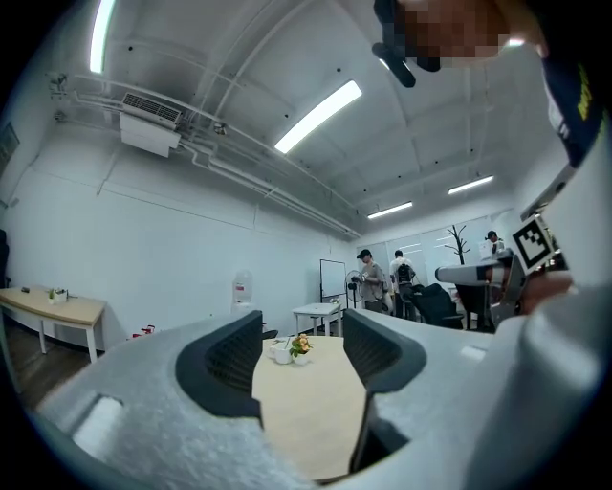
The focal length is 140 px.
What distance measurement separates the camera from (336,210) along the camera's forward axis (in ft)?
15.29

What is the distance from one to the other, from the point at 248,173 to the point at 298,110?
1304mm

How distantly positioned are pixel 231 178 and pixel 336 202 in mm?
2943

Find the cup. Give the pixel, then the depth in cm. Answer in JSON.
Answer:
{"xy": [280, 352], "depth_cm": 61.1}

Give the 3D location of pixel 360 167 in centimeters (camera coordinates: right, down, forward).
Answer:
(130.6, -182.7, 318.9)

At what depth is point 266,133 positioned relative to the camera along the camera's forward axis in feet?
7.13

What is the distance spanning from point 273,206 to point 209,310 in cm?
229.6

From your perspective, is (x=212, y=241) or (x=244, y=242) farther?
(x=244, y=242)

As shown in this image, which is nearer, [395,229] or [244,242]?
[244,242]

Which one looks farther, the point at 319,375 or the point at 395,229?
the point at 395,229

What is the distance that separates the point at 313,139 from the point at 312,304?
318.5cm

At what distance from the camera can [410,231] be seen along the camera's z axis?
13.127 feet

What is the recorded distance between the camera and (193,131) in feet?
4.70

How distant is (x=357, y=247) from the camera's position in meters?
5.15

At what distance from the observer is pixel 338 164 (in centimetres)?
299.3

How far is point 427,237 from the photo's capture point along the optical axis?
142.32 inches

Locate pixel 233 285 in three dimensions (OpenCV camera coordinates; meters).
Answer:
(-1.129, 0.670, 2.056)

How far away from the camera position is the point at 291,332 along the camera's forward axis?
2.68 m
